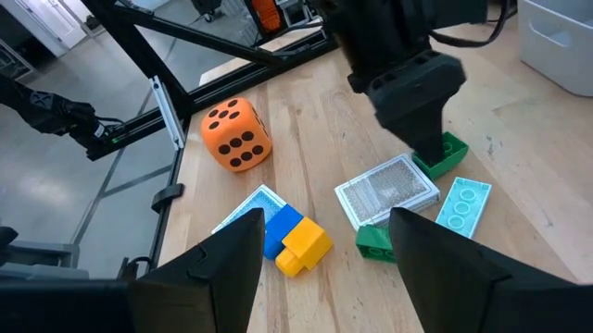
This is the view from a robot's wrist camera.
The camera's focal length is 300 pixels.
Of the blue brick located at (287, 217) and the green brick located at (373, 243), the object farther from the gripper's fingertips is the blue brick.
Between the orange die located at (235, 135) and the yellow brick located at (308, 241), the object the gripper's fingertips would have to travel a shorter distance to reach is the yellow brick.
